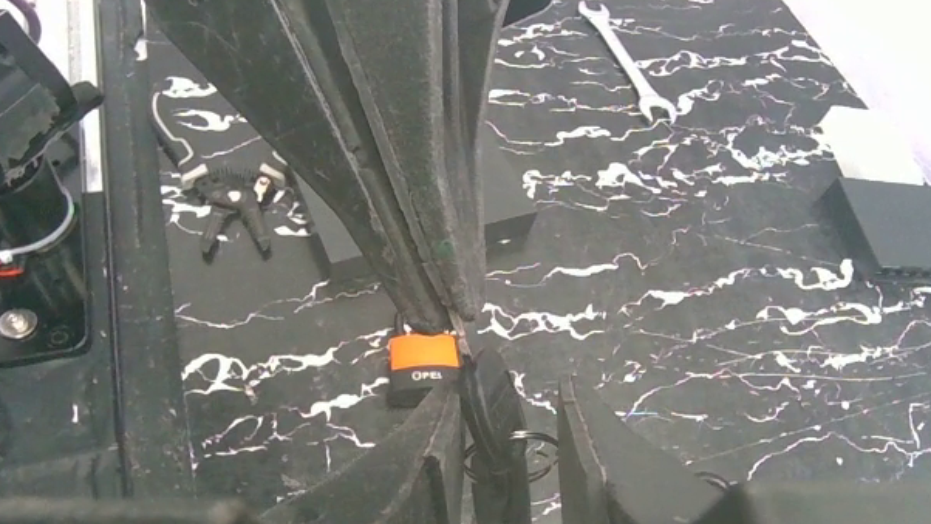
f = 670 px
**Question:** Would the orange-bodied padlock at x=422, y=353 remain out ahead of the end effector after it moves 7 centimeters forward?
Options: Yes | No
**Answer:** Yes

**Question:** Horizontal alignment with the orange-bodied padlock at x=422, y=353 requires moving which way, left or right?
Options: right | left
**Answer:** left

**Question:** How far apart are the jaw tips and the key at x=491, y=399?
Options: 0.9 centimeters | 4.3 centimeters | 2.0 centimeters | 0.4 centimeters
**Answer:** 2.0 centimeters

